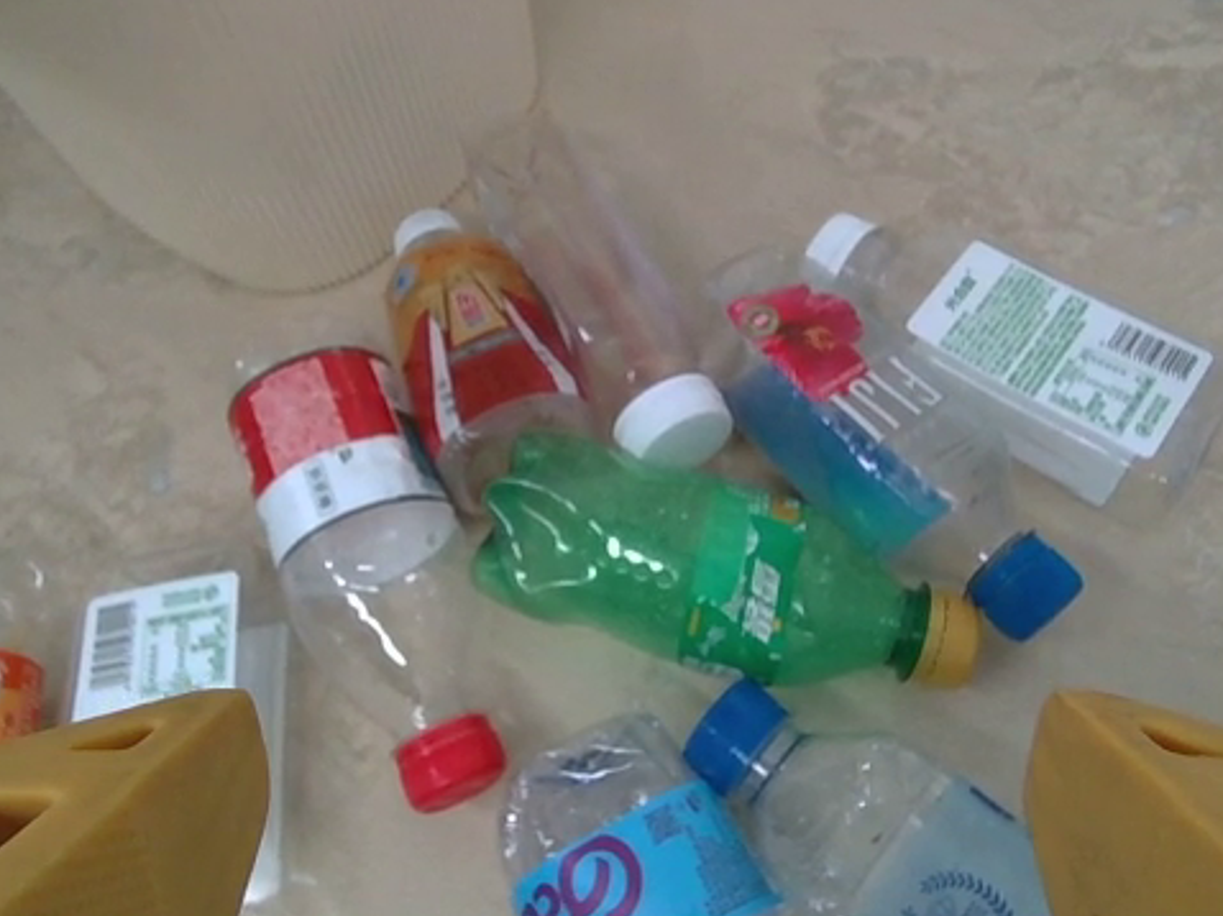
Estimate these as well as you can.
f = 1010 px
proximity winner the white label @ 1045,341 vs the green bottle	green bottle
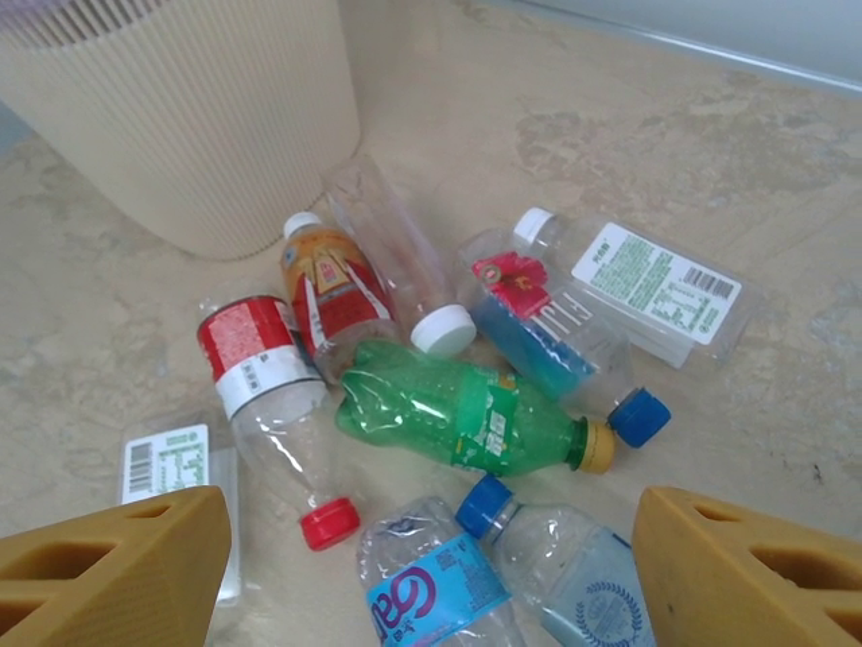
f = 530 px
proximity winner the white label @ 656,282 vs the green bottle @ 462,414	green bottle
